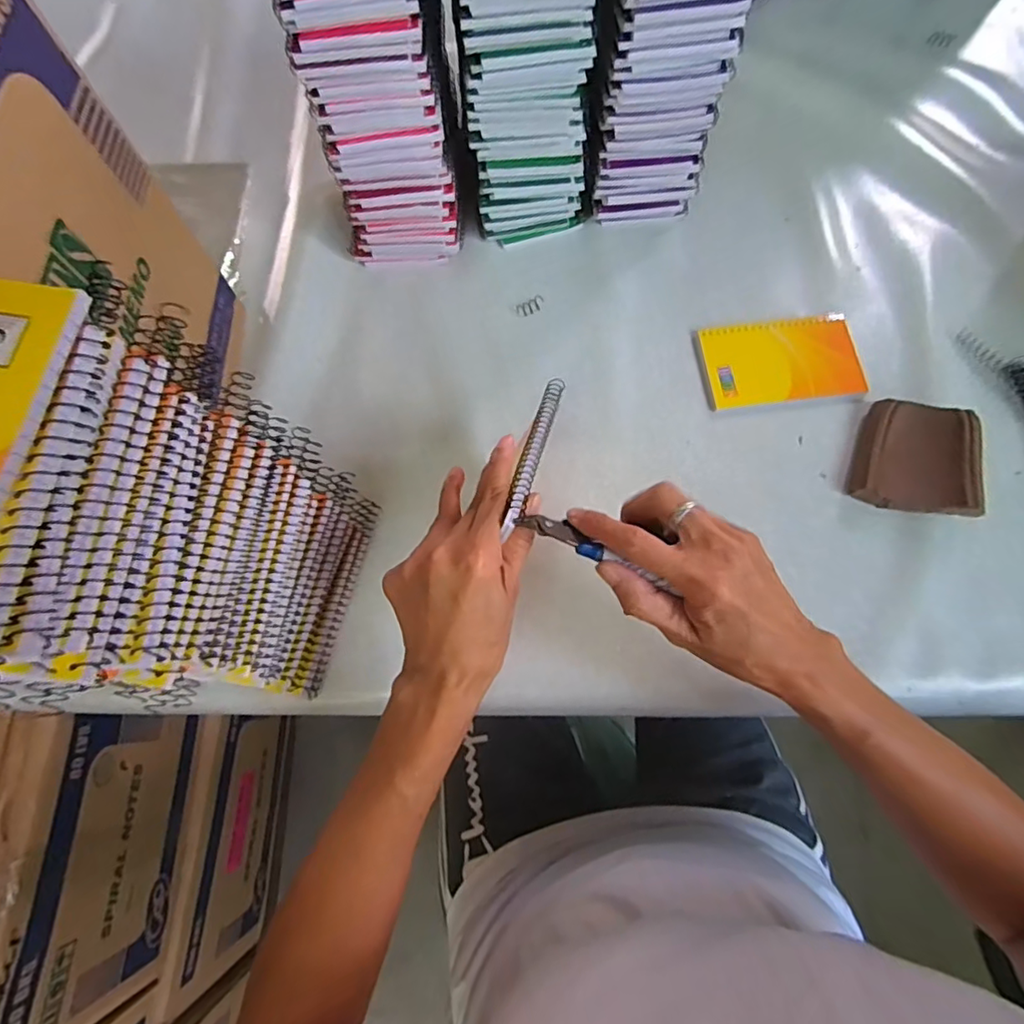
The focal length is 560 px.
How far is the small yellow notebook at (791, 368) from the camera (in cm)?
49.1
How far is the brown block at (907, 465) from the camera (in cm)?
44.6
